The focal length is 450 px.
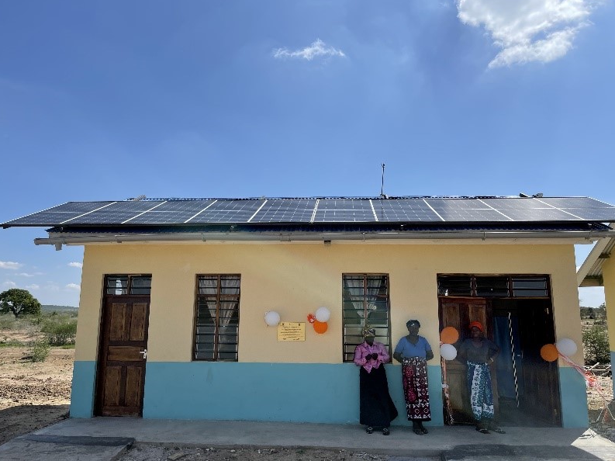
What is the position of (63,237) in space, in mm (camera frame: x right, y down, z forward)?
(-3614, 99, 6635)

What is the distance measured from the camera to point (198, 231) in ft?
21.4

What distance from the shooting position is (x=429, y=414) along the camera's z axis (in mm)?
6458

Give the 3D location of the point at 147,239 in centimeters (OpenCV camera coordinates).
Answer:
(-234, 13, 658)

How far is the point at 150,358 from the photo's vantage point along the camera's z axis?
711 cm

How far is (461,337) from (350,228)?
8.71 ft

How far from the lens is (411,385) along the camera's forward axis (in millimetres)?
6485

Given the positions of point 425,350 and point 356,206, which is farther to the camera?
point 356,206

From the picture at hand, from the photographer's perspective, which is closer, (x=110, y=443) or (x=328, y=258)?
(x=110, y=443)

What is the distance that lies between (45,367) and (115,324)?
26.3 feet

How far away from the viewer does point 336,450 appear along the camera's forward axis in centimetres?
562

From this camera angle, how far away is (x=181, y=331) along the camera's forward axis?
281 inches

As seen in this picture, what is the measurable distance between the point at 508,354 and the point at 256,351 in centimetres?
496

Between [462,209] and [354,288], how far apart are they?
224 centimetres

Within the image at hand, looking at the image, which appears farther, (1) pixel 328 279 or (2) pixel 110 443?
(1) pixel 328 279

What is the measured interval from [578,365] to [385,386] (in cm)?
289

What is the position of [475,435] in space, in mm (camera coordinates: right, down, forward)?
(2342, 2844, 6235)

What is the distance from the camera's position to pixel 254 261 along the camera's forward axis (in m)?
7.19

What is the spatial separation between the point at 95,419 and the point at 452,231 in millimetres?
6107

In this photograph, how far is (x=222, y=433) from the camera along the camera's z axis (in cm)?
621

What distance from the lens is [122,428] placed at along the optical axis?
6.42 metres
